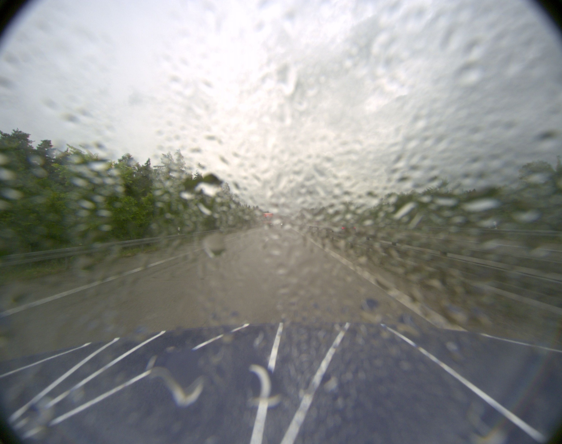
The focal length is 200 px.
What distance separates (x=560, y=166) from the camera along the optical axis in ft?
45.3

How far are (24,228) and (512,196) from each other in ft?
97.0

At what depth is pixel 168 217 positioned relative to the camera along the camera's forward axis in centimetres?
1962

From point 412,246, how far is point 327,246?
273 inches

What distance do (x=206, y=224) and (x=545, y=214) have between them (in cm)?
3346

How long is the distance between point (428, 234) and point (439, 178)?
305 inches

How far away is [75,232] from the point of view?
413 inches

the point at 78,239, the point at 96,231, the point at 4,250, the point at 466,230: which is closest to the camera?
the point at 4,250

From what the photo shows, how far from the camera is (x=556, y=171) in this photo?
13696 mm

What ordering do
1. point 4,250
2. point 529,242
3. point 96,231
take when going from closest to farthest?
point 4,250, point 96,231, point 529,242

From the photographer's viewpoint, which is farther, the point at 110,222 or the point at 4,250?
the point at 110,222

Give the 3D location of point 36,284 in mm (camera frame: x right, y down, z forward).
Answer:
(-7586, 1862, 6108)

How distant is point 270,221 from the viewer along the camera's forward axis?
5176cm

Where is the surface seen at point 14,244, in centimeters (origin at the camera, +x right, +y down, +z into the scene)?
(-1148, 85, 846)

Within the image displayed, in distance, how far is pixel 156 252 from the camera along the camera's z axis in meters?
12.1

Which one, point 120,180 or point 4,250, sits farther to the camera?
point 120,180

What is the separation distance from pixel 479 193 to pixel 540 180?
4.93m

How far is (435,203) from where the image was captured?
24.2m

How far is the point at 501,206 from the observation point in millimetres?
18401

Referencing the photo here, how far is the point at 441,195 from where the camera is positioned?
23495 millimetres

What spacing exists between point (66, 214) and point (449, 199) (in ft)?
111

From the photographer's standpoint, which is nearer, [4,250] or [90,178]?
[4,250]

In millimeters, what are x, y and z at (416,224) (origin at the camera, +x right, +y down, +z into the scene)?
(19282, -28, 28401)
